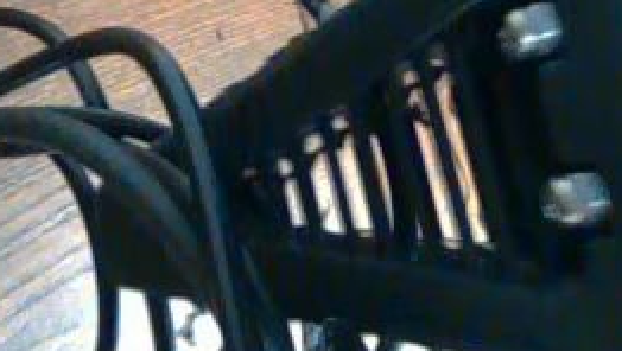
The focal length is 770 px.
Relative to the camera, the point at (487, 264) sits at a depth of 3.9 inches.
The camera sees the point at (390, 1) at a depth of 3.8 inches.
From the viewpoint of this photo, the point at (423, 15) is 3.8 inches away.
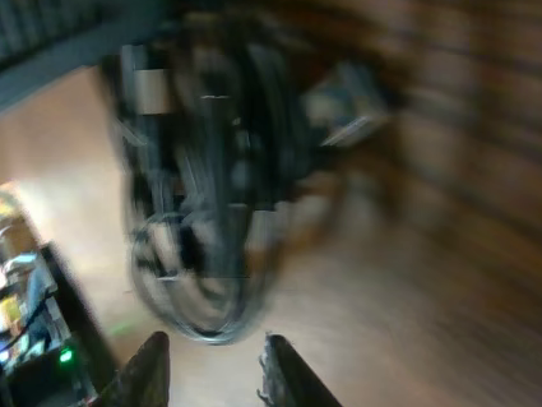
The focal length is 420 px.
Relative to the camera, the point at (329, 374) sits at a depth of 4.8 inches.
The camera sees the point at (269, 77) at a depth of 3.9 inches.
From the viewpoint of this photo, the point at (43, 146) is 14.8 inches away.
